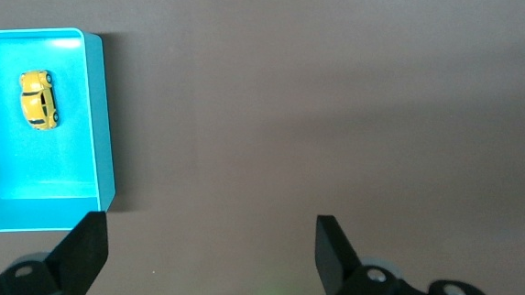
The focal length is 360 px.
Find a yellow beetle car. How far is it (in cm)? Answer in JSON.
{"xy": [37, 99], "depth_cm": 60.0}
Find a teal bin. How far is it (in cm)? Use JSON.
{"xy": [16, 177], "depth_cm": 66.0}
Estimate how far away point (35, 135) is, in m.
0.647
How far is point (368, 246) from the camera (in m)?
0.696
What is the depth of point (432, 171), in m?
0.670
